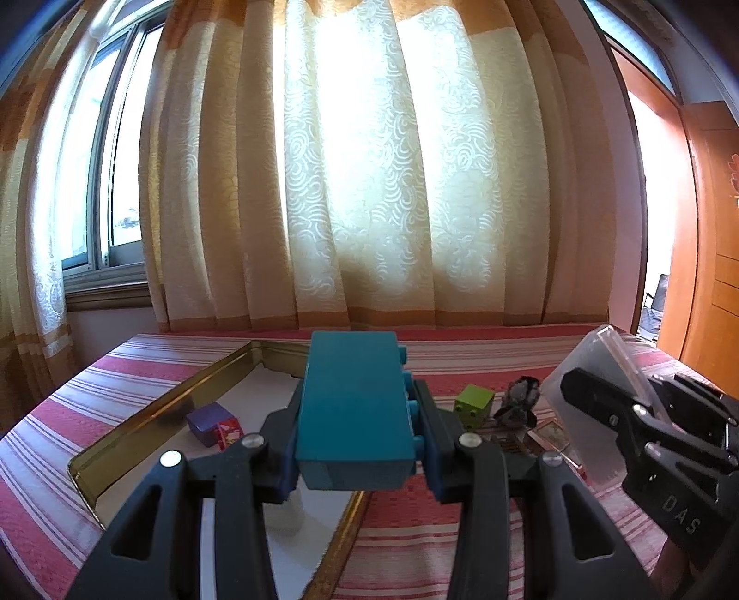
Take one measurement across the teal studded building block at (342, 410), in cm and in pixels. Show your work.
Actual span: about 3.7 cm
Opposite edges: (299, 410), (408, 410)
Apparent span = 408 - 299 = 109 px
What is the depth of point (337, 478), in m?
0.083
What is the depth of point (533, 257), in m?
0.486
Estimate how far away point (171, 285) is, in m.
0.473
